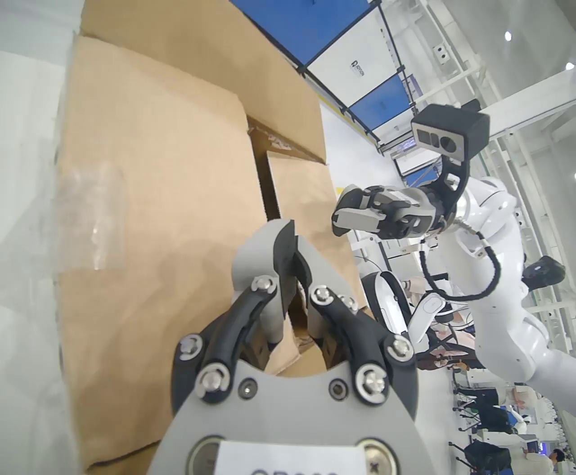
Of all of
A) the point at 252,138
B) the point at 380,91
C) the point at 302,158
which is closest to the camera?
the point at 252,138

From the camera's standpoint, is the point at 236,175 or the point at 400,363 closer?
the point at 400,363

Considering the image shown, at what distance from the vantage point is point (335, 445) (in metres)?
0.05

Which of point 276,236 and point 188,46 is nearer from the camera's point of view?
point 276,236

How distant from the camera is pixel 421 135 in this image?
218 mm

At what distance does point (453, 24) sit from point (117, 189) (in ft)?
21.85

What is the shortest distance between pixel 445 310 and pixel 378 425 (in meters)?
2.21

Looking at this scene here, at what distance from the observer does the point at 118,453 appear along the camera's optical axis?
0.262ft

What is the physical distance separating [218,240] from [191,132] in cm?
8.5

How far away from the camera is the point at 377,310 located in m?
1.71

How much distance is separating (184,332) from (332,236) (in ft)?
0.76

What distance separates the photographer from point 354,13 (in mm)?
2198

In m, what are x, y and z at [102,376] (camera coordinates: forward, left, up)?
(0.085, 0.082, -0.060)

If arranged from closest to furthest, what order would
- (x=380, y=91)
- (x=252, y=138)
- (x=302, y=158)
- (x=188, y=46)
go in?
(x=188, y=46), (x=252, y=138), (x=302, y=158), (x=380, y=91)

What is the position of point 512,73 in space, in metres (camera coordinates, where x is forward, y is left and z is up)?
(3.607, -4.271, 3.191)

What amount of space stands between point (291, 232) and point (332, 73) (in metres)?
3.75

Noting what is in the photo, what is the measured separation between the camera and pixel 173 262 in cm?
12.1

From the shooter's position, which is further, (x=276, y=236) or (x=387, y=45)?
(x=387, y=45)

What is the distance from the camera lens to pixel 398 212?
0.24 metres

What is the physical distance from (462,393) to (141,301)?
5.82m

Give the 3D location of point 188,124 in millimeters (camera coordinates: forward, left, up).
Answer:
(159, 79, 86)

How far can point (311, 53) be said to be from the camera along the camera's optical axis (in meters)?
2.59

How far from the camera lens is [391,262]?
297.6 centimetres
